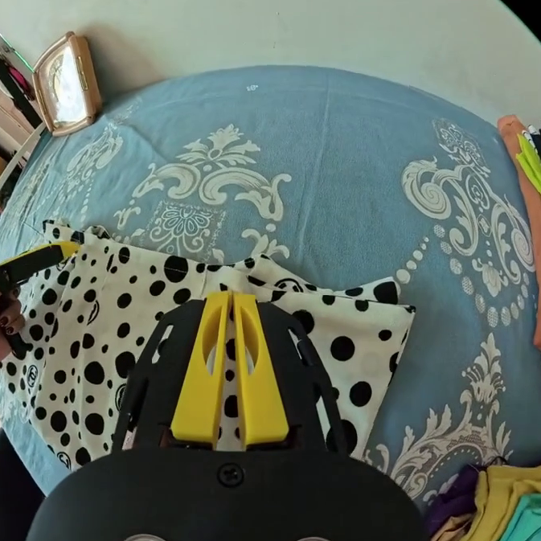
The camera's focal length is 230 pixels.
Q1. Depth estimate for the spot at pixel <383, 375>, please.
A1. ~18.9 cm

Q2. How far from the camera would you say the spot at pixel <125, 231> is?
A2. ~33.0 cm

Q3. Depth reading at the spot at pixel <238, 221>?
A3. ~30.3 cm

Q4. Along the viewing direction, how far away is the spot at pixel <386, 318>?
A4. ~20.0 cm

Q5. Give me the range from the camera to the spot at pixel <162, 113>.
A5. ~46.7 cm

Q6. For this image, determine the depth of the spot at pixel <47, 211>.
A6. ~43.3 cm

Q7. What is the depth value of the spot at pixel <184, 283>?
A7. ~25.9 cm

